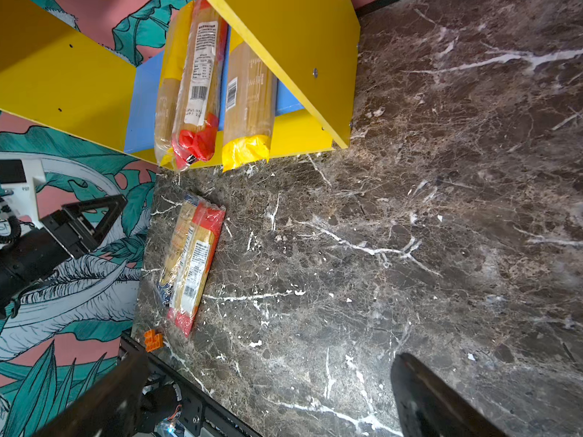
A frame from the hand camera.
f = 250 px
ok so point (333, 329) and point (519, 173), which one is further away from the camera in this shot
point (333, 329)
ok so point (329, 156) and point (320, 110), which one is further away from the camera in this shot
point (329, 156)
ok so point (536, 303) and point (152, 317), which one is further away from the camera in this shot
point (152, 317)
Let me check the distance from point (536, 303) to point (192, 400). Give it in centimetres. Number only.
60.4
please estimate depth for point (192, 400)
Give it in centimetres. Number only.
51.3
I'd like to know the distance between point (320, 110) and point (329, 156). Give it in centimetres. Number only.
11.5
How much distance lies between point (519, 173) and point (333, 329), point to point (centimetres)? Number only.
29.9
